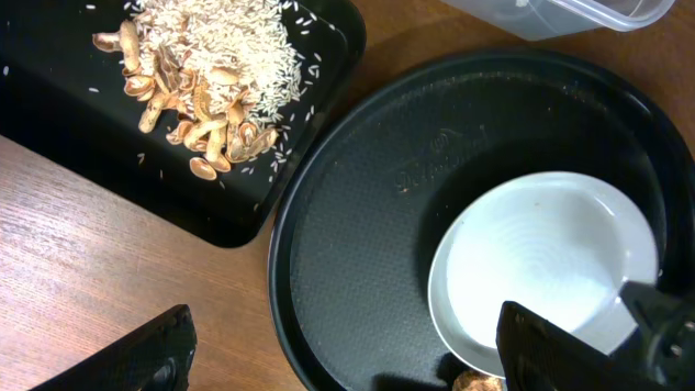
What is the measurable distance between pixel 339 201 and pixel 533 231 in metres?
0.17

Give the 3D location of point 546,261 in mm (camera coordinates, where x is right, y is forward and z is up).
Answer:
(175, 310, -58)

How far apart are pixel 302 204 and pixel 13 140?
0.19 metres

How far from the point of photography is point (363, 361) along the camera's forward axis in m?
0.33

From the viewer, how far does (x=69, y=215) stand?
0.28 meters

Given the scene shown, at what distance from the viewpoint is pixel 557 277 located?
1.035 feet

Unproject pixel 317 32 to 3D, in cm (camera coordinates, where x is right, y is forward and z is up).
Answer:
(-2.2, 26.1, 11.9)

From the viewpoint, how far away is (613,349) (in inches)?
12.82

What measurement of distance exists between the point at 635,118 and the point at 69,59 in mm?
432

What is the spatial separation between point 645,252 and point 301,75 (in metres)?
0.33

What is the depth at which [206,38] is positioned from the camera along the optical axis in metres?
0.25

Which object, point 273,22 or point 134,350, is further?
point 273,22

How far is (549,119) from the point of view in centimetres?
28.5

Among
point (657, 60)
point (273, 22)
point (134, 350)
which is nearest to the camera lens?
point (134, 350)

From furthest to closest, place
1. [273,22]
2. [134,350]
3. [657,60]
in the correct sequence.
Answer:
[657,60], [273,22], [134,350]

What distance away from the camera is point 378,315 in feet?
1.04

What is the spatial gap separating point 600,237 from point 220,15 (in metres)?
0.36

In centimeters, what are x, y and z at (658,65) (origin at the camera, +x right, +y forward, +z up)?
(25.1, 28.4, 10.5)

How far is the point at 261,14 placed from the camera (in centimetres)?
25.2

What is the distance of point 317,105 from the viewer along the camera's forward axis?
0.27 m

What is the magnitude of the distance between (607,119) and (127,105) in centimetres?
37.7

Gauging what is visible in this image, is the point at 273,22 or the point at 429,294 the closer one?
the point at 273,22
